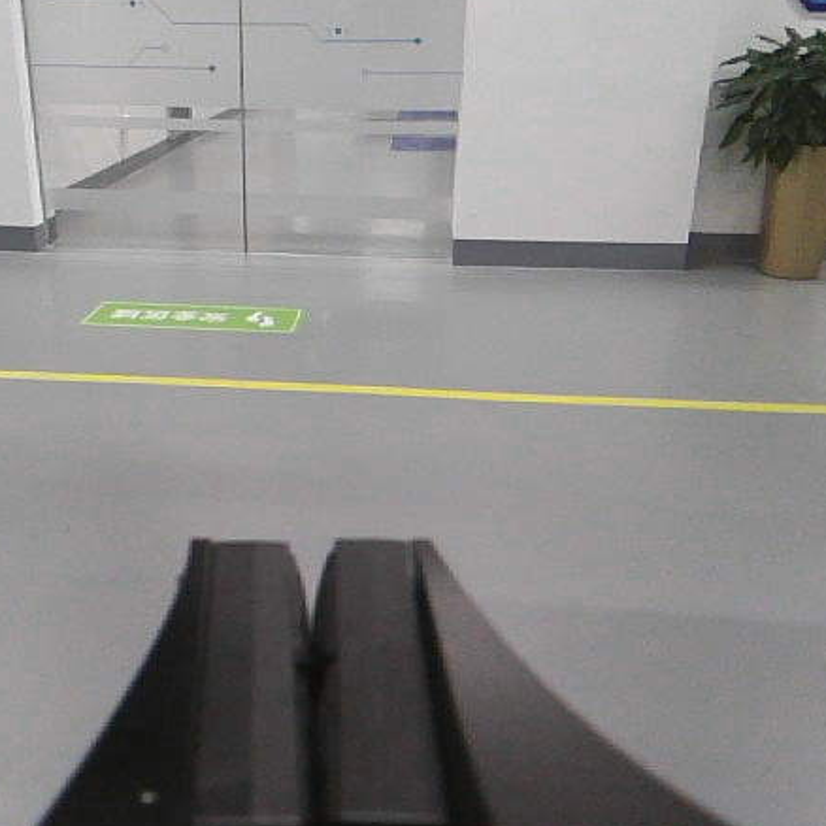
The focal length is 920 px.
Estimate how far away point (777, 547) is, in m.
1.858
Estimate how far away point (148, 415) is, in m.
2.463
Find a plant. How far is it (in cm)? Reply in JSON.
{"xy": [806, 91], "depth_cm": 341.4}
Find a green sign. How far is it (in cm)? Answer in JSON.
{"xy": [195, 315], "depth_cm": 326.9}
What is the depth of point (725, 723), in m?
1.400
